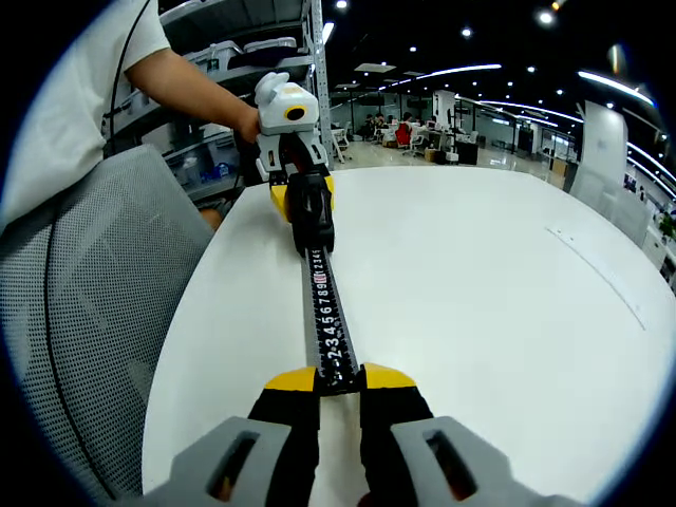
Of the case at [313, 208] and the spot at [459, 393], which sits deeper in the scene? case at [313, 208]
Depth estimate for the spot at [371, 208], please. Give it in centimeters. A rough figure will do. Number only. 36
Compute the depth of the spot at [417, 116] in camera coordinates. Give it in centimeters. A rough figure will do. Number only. 507
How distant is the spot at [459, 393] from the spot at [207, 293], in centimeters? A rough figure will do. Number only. 25
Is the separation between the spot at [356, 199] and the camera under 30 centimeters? No
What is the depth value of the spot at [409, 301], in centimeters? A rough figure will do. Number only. 19
